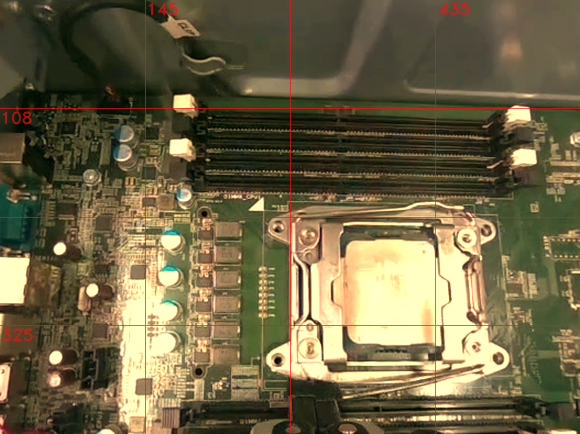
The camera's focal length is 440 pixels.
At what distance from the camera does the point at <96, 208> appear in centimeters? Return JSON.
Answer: {"value_cm": 19.0}
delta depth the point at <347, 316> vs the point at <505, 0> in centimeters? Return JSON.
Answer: {"value_cm": 2.7}
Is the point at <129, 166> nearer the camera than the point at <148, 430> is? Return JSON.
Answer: {"value": false}
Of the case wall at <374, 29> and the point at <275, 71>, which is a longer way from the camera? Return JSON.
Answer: {"value": "point at <275, 71>"}
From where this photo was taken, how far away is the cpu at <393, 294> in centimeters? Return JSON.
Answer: {"value_cm": 18.2}
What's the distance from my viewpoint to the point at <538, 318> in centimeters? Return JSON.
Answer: {"value_cm": 19.3}
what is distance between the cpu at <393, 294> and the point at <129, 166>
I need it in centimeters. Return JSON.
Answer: {"value_cm": 12.8}
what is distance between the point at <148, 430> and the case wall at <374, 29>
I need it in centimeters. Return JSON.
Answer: {"value_cm": 18.0}
